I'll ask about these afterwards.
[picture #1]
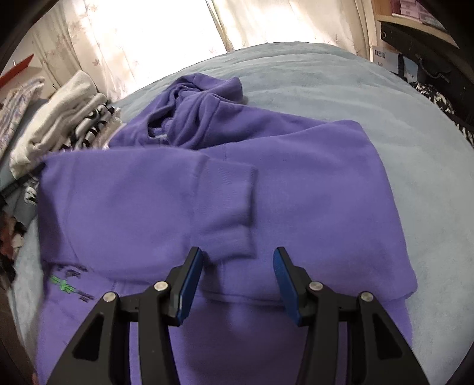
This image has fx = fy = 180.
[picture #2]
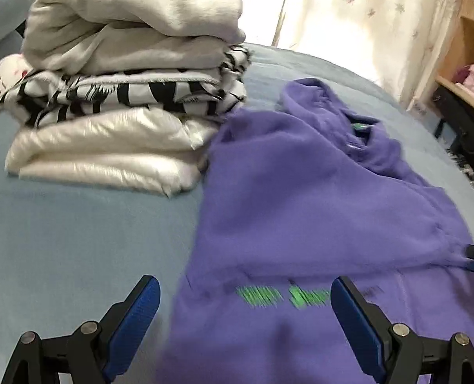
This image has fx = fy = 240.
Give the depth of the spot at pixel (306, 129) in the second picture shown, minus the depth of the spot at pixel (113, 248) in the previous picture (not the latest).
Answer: 11.2 cm
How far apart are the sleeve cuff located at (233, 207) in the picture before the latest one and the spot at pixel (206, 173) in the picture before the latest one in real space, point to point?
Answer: Approximately 4.6 cm
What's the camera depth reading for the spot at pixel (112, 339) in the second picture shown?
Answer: Approximately 6.0 cm
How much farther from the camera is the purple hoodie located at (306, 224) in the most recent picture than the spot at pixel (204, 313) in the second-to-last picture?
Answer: 11.6 cm
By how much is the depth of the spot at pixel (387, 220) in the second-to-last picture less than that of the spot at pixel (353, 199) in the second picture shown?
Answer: 16.9 cm
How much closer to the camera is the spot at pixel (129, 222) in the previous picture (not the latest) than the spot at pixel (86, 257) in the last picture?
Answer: 2.5 cm
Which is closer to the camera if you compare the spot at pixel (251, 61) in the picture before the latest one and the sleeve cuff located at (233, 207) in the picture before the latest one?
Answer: The sleeve cuff located at (233, 207) in the picture before the latest one
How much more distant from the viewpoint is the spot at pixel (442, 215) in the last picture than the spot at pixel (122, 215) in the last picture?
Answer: Approximately 9.9 cm
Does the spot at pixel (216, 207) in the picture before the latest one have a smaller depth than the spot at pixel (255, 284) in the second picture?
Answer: Yes
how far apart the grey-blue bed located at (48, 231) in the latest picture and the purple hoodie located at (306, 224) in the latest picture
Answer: Approximately 26.1 cm
